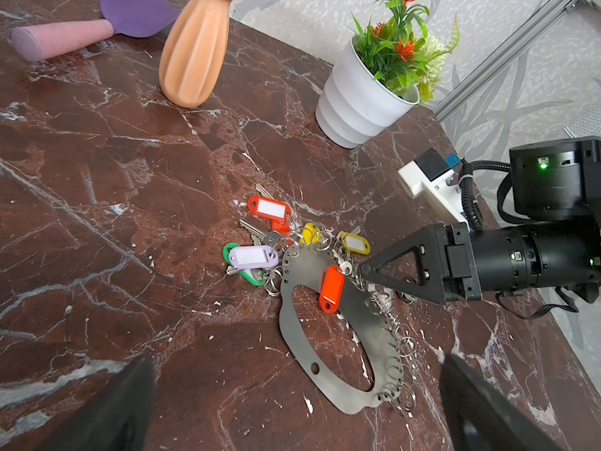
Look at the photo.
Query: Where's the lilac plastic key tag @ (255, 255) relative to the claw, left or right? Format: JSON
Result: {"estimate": "left"}
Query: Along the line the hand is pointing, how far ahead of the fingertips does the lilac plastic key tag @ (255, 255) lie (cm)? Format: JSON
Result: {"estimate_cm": 18.1}
